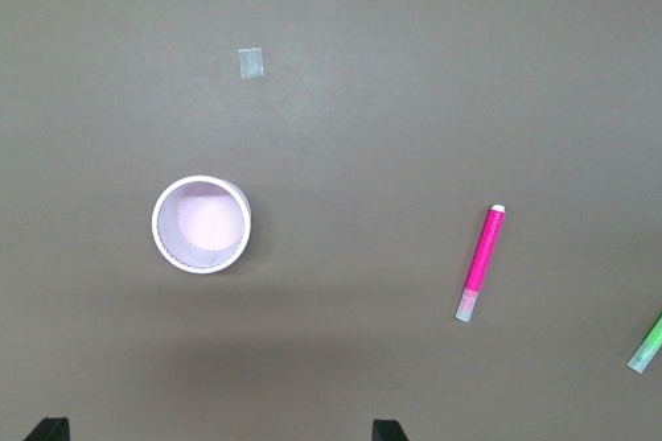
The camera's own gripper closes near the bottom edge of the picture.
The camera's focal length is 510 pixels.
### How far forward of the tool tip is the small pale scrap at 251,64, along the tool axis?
~392 millimeters

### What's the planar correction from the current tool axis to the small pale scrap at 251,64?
right by 6 millimeters / up by 211 millimeters

